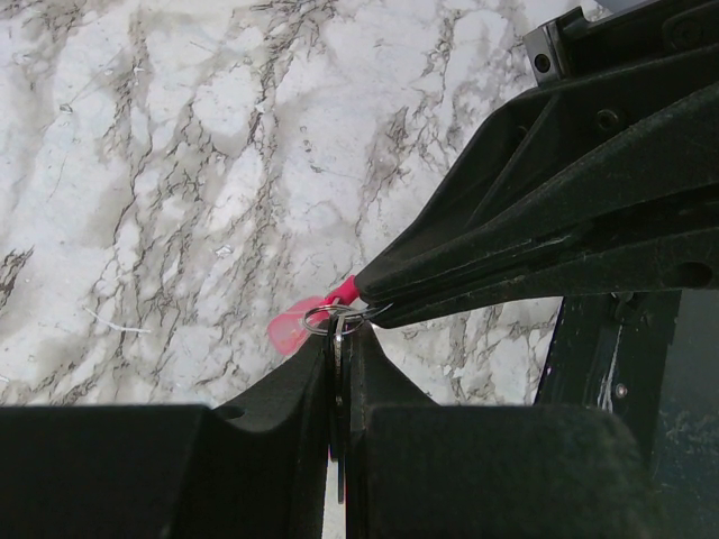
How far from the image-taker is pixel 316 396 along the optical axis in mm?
86

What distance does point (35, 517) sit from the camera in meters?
0.029

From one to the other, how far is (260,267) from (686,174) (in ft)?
0.883

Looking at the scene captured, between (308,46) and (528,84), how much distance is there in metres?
0.231

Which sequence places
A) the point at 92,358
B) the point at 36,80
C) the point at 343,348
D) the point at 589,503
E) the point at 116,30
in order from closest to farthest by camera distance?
the point at 589,503
the point at 343,348
the point at 92,358
the point at 36,80
the point at 116,30

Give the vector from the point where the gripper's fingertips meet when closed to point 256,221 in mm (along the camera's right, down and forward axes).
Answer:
(-72, -58, 175)

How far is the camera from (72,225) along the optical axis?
284mm

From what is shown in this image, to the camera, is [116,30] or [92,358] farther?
[116,30]

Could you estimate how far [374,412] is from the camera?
0.111 ft

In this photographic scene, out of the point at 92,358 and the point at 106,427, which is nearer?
the point at 106,427

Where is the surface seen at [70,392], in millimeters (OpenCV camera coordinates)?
(-176, 70, 262)

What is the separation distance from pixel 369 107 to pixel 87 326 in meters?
0.274

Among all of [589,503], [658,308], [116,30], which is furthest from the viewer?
[658,308]

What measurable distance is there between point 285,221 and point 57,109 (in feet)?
0.562

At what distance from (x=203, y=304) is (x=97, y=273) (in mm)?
69

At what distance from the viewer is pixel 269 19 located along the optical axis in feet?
1.216

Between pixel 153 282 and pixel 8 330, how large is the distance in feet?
0.274

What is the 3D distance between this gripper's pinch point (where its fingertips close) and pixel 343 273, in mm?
189

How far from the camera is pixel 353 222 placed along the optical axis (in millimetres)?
350

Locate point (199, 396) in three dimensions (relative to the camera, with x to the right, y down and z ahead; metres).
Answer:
(-0.107, 0.079, 0.284)

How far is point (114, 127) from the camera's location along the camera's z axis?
0.308 m

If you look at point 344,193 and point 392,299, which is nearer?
point 392,299

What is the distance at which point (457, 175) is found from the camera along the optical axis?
0.456ft

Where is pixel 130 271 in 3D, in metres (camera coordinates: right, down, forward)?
(-0.154, -0.003, 0.289)

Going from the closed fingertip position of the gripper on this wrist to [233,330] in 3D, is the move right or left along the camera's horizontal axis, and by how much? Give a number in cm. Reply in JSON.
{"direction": "left", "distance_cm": 8.2}

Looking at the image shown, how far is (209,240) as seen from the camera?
1.018ft

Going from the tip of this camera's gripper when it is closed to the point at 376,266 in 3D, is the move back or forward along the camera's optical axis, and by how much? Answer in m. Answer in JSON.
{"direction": "back", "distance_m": 0.020}
